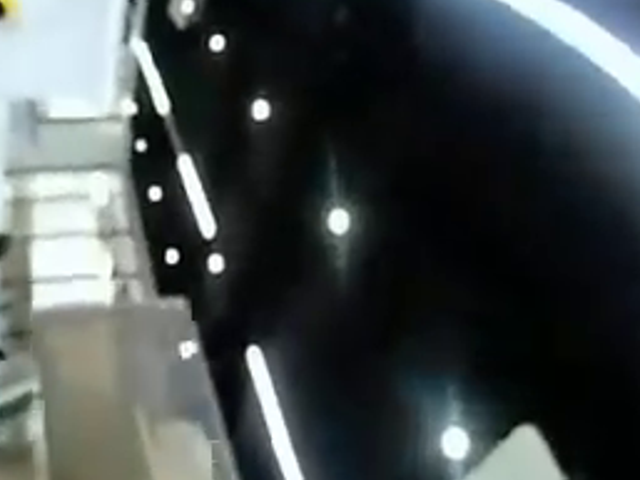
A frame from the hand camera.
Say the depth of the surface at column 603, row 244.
188.6 centimeters

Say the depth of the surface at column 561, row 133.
207.6 centimeters

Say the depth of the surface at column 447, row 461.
249.1 centimeters

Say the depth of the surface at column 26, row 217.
539.9 centimeters

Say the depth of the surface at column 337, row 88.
353.2 centimeters

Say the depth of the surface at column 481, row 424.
233.7 centimeters

